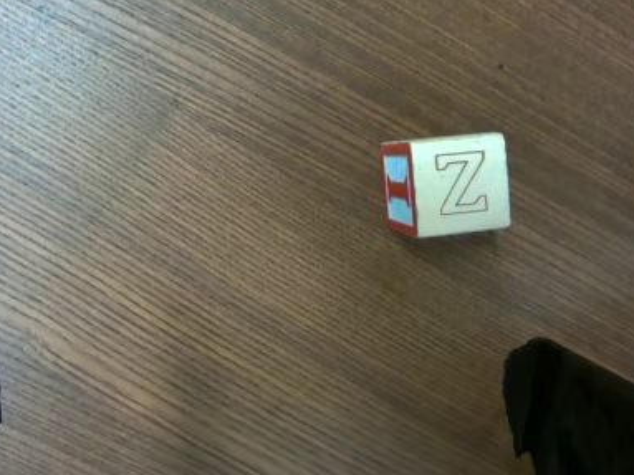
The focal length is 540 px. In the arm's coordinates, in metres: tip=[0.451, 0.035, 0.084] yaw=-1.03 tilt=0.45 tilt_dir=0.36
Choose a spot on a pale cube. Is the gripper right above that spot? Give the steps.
Pale cube: pixel (446, 171)
Spot straight below the gripper: (236, 269)
Gap right in the image ≈ 0.062 m
Gap up in the image ≈ 0.036 m
Image right, in the arm's axes = (cos(yaw), sin(yaw)) = (cos(-1.03), sin(-1.03)) = (0.515, -0.857)
Image up, in the arm's axes = (-sin(yaw), cos(yaw)) = (0.857, 0.515)
Move = gap right × image right + gap up × image up = 0.062 × (0.515, -0.857) + 0.036 × (0.857, 0.515) = (0.063, -0.035) m
Goal = tip + move = (0.451, 0.035) + (0.063, -0.035) = (0.514, 0.000) m
Distance to move = √(0.063² + (-0.035)²) = 0.072 m
Lined up (within 0.02 m)? 0.072 ≥ 0.02, so no
